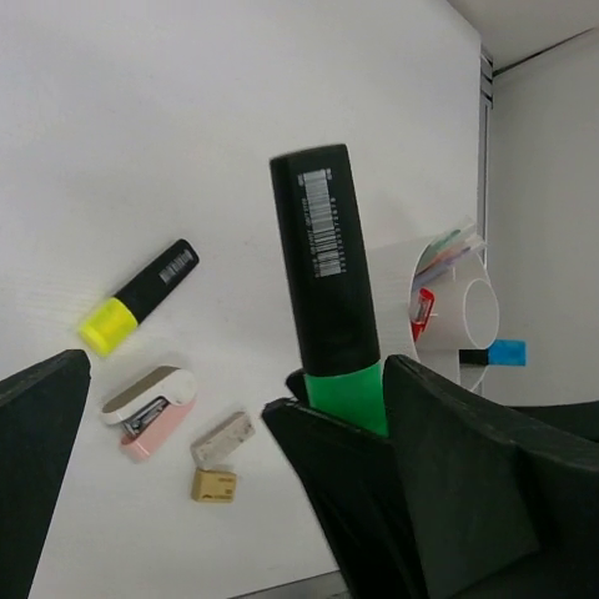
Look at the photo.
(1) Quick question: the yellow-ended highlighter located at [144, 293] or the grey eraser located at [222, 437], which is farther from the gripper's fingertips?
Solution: the grey eraser
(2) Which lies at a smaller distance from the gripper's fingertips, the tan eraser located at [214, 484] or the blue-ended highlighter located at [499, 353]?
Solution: the tan eraser
